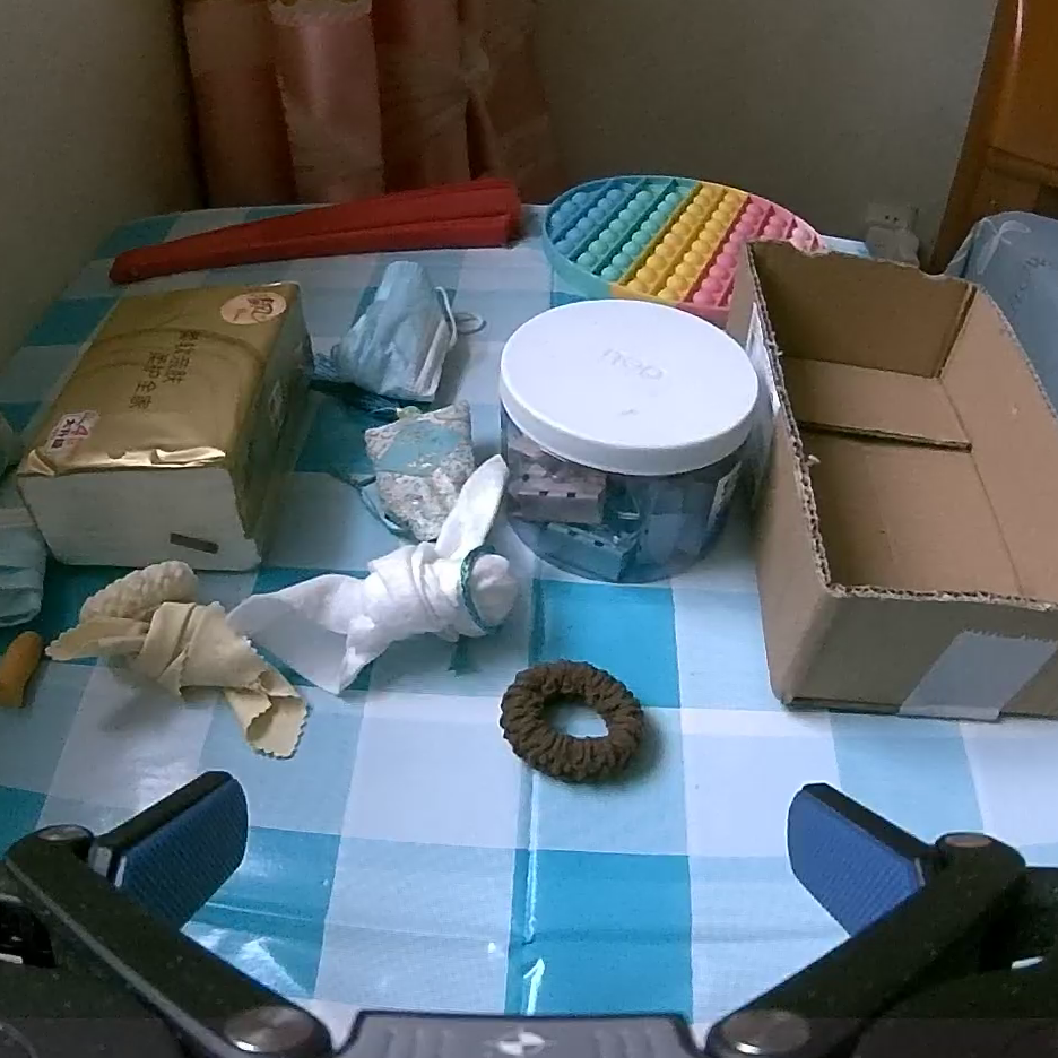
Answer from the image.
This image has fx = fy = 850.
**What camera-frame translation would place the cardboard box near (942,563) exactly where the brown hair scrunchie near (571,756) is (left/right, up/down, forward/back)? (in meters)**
left: 0.166 meters, down: 0.064 meters and back: 0.071 meters

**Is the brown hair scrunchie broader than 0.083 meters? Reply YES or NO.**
NO

